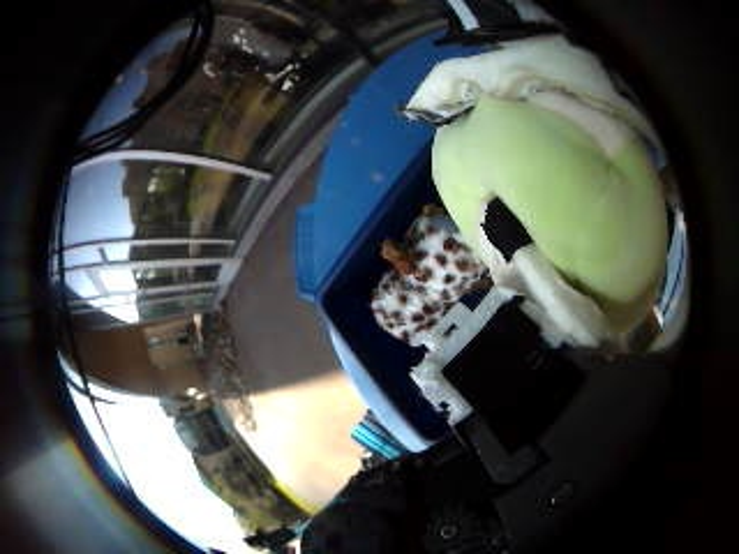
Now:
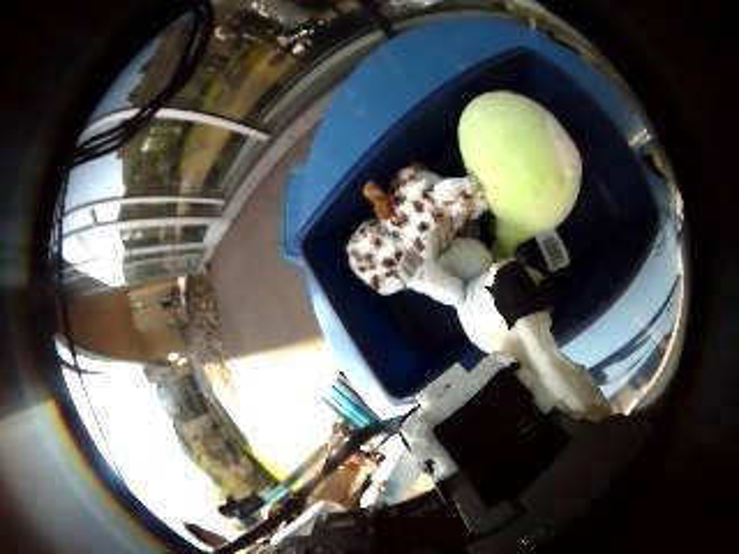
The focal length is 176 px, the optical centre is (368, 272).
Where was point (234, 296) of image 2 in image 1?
[251, 333]
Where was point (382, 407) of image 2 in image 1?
[411, 441]
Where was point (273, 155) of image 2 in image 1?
[278, 193]
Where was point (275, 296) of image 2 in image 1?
[293, 332]
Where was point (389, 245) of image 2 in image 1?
[415, 301]
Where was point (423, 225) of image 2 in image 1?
[449, 276]
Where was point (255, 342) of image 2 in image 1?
[275, 378]
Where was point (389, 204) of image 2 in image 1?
[410, 261]
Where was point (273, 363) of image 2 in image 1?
[295, 398]
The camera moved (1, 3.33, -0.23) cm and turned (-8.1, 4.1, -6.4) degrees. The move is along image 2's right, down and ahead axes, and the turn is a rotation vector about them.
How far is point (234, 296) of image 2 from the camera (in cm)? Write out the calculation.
In image 1: (251, 333)
Lens distortion: too large to triangulate
Estimated depth: about 234.3 cm
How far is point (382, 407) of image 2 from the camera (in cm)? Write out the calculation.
In image 1: (411, 441)
Lens distortion: too large to triangulate
Estimated depth: about 31.2 cm
